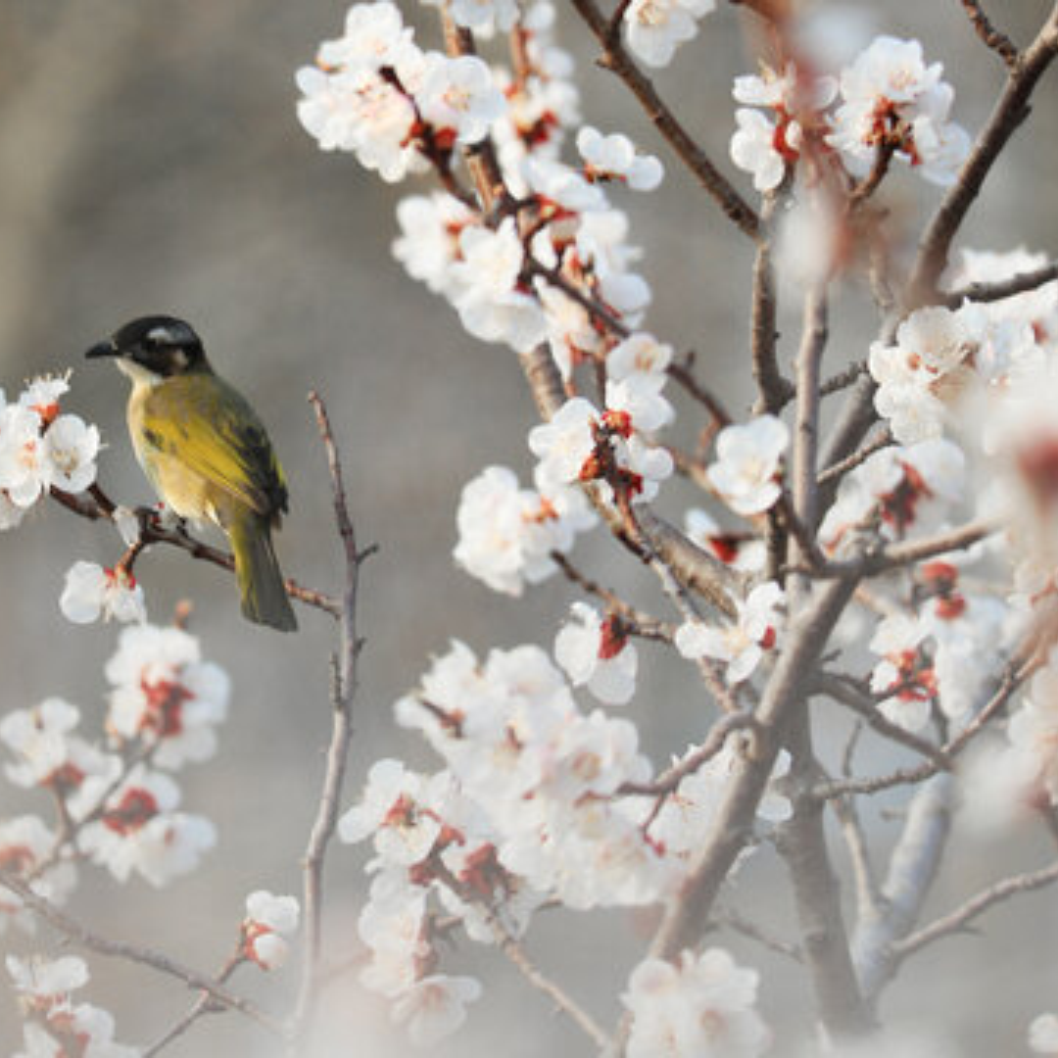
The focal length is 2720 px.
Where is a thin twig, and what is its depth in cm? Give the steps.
Position in the image: (339, 724)
Endpoints: (298, 1035), (321, 401)
Span in the image = √((321 - 298)² + (1035 - 401)²) = 634 px
Physical span ≈ 27.2 cm
Depth = focal length · physical span / span in the image = 2720 · 27.2 / 634 = 116.7 cm
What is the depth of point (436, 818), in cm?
118.2
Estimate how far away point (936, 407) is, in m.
1.141
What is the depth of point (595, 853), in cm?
106.5
